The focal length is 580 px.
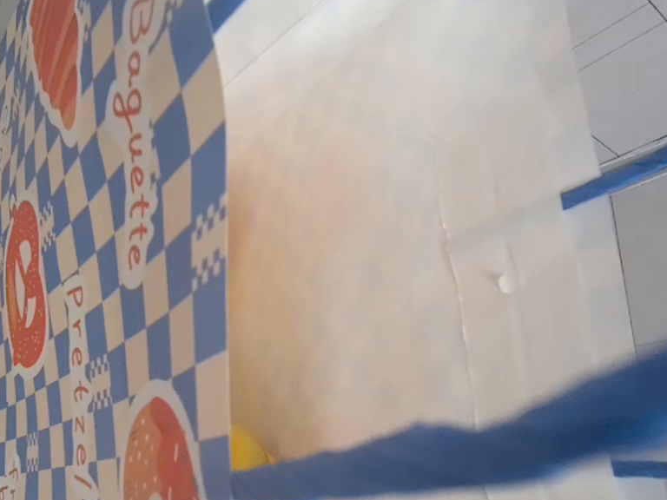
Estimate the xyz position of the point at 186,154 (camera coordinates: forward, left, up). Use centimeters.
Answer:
(10.4, 2.7, 1.6)

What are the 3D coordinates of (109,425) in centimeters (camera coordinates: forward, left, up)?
(11.7, 4.9, -3.6)

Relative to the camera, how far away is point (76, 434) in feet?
0.426

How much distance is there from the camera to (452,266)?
242 mm

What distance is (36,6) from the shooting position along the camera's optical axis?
0.173m

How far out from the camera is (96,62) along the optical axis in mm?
136

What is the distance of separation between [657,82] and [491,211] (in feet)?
2.088

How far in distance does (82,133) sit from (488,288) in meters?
0.155

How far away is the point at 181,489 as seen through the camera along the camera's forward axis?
0.307 ft

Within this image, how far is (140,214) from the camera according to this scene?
115 millimetres

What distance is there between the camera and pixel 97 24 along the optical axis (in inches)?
5.41

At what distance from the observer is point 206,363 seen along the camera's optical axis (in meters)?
0.092

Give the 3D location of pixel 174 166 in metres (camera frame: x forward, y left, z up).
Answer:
(0.107, 0.030, 0.014)

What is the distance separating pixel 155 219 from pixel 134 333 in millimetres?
22

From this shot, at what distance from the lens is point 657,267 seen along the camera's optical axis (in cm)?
91.3
